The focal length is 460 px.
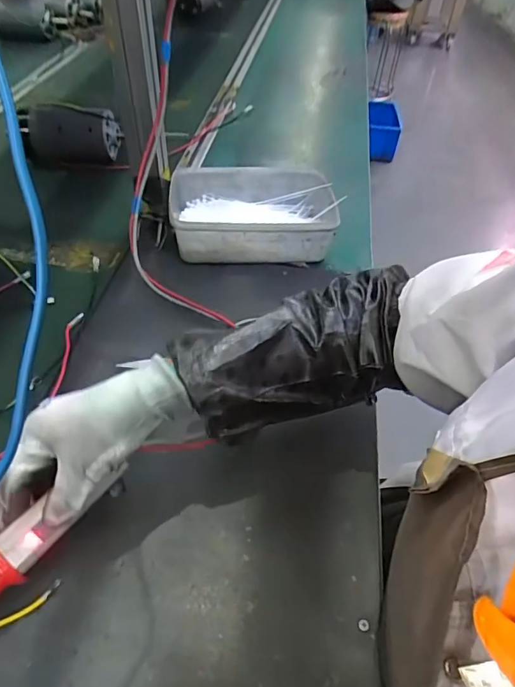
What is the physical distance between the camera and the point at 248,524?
0.398m

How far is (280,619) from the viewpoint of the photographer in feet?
1.153

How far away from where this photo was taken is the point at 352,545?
0.390m

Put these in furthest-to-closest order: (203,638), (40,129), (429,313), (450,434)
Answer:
(40,129), (203,638), (429,313), (450,434)

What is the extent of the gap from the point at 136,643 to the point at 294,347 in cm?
24.8

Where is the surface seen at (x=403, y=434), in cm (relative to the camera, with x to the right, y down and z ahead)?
(25.1, 15.6, 78.3)

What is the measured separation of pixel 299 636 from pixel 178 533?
0.124 metres

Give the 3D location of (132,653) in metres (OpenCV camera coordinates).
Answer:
(-0.091, 0.225, 0.332)

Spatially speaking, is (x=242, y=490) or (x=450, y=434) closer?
(x=450, y=434)

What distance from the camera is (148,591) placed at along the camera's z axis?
36.0 centimetres

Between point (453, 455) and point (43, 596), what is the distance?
0.316 m

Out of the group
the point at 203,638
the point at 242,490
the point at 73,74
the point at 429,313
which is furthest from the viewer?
the point at 73,74

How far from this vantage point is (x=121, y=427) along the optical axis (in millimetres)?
322

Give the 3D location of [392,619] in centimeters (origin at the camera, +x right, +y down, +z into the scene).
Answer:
(7.8, 15.9, 26.2)

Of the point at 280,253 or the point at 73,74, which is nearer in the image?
the point at 280,253

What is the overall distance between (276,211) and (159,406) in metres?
0.449

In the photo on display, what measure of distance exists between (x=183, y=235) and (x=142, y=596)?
15.95 inches

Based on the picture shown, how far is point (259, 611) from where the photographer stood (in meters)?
0.353

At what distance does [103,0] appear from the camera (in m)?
0.483

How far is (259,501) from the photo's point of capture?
41.3cm

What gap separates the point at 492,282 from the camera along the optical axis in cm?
27.9

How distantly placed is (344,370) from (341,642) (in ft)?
0.668

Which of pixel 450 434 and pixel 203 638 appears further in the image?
pixel 203 638
